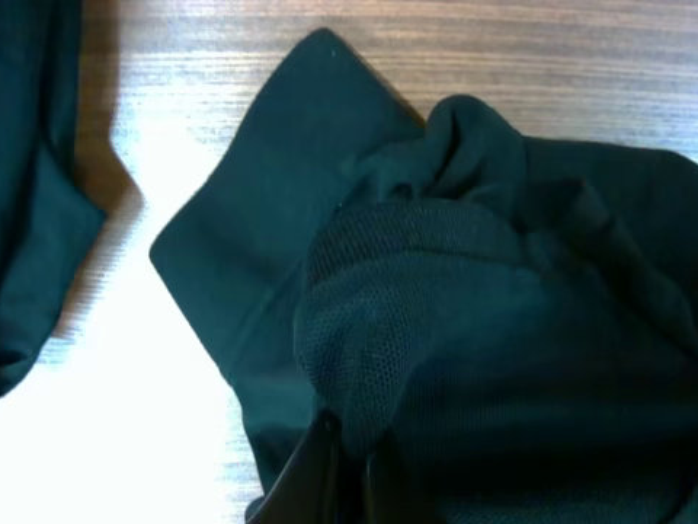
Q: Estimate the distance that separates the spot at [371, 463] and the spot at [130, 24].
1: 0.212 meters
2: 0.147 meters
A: 1: 0.212 meters
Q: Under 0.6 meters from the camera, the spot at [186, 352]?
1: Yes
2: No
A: 1: Yes
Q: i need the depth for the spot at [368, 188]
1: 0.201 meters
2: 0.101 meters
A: 1: 0.201 meters
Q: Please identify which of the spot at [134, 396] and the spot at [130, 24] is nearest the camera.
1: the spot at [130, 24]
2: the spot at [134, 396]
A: 1: the spot at [130, 24]
